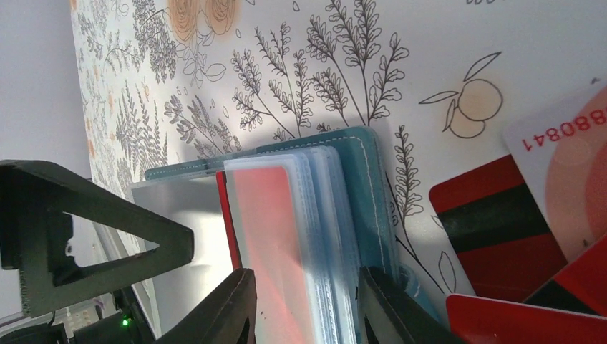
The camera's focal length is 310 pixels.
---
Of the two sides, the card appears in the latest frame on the right.
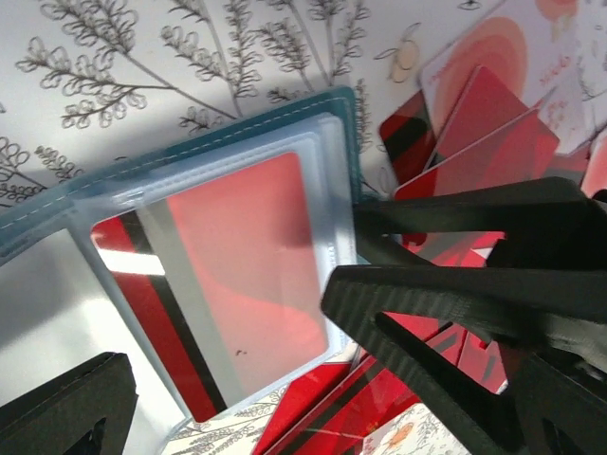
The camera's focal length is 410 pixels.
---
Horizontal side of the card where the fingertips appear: right
